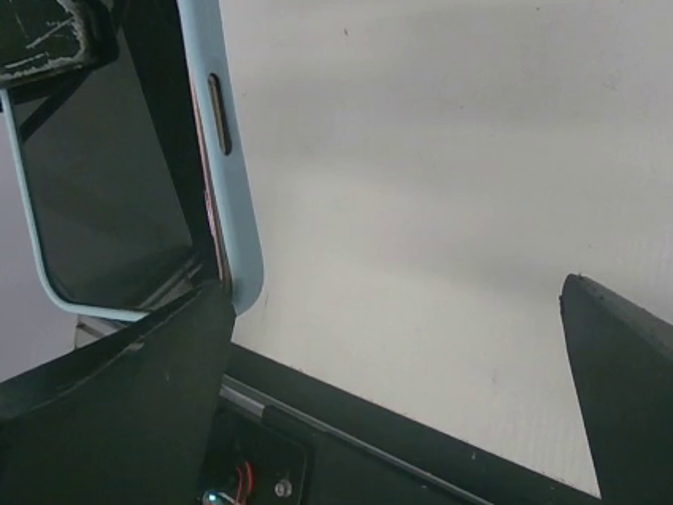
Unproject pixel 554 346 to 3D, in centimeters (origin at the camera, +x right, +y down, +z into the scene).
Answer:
(12.6, 5.4, 34.9)

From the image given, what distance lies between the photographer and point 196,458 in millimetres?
130

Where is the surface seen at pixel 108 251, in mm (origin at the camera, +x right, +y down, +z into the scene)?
(-63, 0, 180)

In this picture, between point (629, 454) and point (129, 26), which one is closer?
point (629, 454)

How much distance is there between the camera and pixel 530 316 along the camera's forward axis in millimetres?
360

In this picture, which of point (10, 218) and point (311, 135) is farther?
point (10, 218)

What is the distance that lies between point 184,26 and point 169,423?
8.8 cm

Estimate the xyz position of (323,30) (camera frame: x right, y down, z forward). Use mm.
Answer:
(-11, -182, 504)

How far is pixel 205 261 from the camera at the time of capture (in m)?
0.16

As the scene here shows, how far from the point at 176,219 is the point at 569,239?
0.25 m

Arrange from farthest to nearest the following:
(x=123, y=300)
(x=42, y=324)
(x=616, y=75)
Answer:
(x=42, y=324) > (x=616, y=75) > (x=123, y=300)

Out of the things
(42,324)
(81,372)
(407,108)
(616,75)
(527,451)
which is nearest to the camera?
(81,372)

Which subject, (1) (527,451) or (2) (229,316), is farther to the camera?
(1) (527,451)

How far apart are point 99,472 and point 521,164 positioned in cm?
32.6

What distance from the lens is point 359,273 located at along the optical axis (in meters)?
0.46

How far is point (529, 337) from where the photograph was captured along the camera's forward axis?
0.36 meters

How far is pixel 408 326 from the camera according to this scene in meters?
0.42

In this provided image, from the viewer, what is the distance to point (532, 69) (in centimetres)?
36.7

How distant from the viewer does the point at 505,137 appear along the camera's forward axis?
0.38 m

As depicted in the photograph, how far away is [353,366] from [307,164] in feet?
0.55

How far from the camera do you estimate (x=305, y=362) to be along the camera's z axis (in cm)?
49.5

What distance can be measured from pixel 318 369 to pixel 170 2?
368 mm

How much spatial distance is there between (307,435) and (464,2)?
337mm
